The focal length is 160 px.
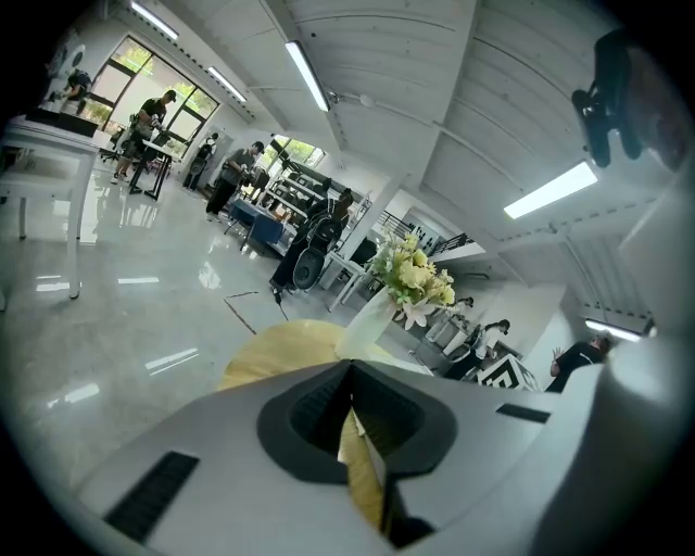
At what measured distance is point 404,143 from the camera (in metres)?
2.106

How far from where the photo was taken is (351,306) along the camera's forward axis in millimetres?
3187

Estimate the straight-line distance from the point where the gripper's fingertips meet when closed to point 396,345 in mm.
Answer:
3112

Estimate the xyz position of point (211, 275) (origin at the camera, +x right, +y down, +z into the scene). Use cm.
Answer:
(-135.2, -4.3, 135.2)

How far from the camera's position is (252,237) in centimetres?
222.4

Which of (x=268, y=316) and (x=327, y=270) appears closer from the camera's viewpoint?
(x=268, y=316)

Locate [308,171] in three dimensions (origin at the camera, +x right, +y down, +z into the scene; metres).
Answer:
(-0.748, -2.109, 2.792)

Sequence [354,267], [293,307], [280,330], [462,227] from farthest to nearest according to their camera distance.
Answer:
[462,227], [354,267], [293,307], [280,330]

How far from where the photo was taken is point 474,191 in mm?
2053

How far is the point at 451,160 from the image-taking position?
1.824 metres

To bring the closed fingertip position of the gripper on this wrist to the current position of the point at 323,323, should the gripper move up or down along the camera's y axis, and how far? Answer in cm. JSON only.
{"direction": "down", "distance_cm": 7.4}

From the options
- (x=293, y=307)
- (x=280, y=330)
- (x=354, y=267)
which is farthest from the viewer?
(x=354, y=267)

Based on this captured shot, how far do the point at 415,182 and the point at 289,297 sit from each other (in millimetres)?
3085

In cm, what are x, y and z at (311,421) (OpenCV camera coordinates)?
(-1.8, 6.9, 6.4)

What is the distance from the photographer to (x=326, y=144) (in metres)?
3.160

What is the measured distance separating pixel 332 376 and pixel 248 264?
7.918 ft

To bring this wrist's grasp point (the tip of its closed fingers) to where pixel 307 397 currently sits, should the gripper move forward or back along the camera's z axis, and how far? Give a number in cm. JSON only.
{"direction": "back", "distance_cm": 4.5}

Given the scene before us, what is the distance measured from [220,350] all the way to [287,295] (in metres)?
1.212

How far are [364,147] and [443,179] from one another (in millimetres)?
1715

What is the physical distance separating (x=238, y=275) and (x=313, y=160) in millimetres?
4640

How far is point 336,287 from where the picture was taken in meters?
3.499

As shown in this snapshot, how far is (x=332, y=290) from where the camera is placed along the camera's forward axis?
3391mm

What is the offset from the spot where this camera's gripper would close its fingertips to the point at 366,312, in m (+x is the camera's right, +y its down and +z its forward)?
(0.034, 0.019, 0.245)

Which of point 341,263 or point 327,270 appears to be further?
point 327,270

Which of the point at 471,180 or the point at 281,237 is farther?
the point at 281,237

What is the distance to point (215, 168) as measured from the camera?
3492 mm

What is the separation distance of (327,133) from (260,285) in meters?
3.422
